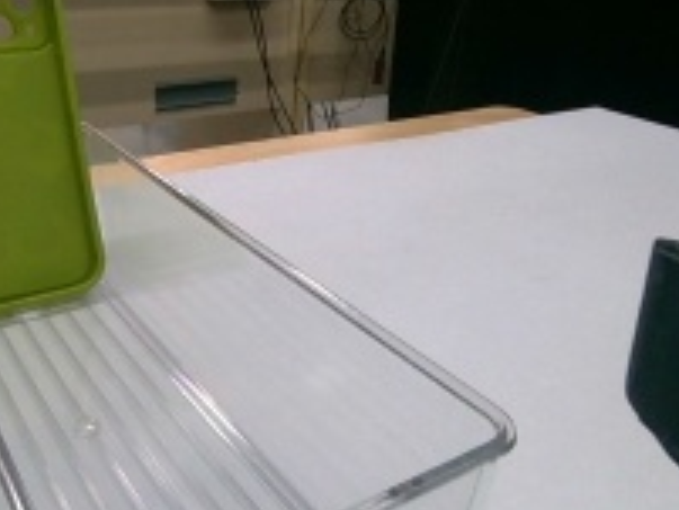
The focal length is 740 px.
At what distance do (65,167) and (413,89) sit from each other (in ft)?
4.631

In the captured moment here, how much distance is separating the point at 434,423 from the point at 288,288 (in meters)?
0.059

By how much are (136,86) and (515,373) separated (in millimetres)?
1413

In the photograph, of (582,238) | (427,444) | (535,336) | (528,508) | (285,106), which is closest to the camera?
(427,444)

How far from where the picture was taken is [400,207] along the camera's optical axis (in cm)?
47.4

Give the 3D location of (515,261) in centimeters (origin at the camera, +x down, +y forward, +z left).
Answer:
(0.3, 41.9, -9.2)

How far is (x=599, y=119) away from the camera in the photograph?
2.353 feet

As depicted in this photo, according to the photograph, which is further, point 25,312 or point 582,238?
point 582,238

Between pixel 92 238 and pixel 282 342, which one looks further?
pixel 92 238

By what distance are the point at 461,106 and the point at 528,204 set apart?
1.178 meters

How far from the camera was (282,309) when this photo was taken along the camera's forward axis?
22.1 cm

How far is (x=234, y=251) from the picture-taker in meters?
0.238

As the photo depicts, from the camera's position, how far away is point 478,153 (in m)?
0.594

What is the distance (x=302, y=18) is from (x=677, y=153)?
1.272 meters

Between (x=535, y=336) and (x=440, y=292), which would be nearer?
(x=535, y=336)

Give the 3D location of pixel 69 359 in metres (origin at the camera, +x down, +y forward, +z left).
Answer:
(0.043, 0.283, 0.109)

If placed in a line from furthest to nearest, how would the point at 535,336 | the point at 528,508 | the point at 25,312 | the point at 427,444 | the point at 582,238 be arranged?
the point at 582,238, the point at 535,336, the point at 25,312, the point at 528,508, the point at 427,444

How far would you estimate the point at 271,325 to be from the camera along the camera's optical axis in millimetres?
227

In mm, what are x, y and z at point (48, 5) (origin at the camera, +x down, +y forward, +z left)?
(-115, 315, 133)

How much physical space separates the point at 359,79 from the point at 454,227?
5.087 feet

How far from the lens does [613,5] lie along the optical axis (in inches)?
55.40

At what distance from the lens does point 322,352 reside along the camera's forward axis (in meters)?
0.208

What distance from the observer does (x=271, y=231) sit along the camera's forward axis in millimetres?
421
